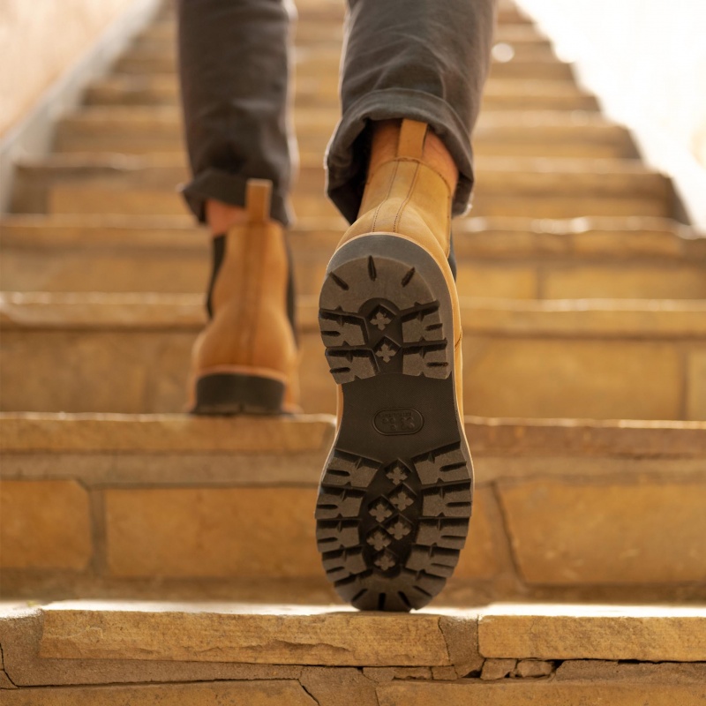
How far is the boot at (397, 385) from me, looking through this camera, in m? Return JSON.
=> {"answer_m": 0.894}
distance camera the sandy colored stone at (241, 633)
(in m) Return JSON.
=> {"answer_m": 0.901}
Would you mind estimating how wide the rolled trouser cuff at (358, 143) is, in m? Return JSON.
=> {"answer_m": 0.107}
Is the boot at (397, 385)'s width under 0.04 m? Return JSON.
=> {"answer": false}
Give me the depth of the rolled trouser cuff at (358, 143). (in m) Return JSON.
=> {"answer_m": 0.959}
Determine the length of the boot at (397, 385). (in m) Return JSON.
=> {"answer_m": 0.350}
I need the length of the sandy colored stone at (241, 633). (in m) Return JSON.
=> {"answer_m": 0.310}
